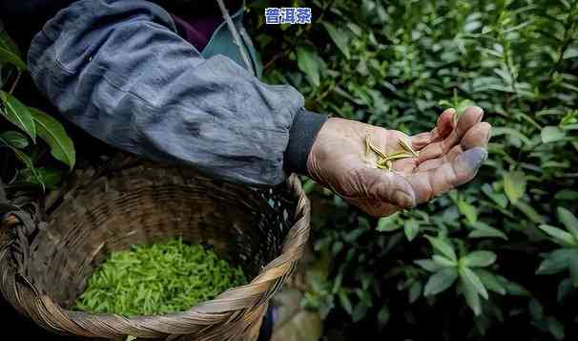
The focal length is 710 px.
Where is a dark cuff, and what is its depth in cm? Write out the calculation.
Location: (301, 140)
Opposite edges: (290, 173), (311, 112)
Size in the image = sqrt((311 - 290)**2 + (173 - 112)**2) = 65 px
Physical size ~ 7.0 cm
Distance from the camera = focal length * physical size / size in the image = 710 * 7.0 / 65 = 76.5 cm
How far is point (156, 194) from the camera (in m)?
0.998
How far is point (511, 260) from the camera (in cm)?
103.6
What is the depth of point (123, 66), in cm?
71.5
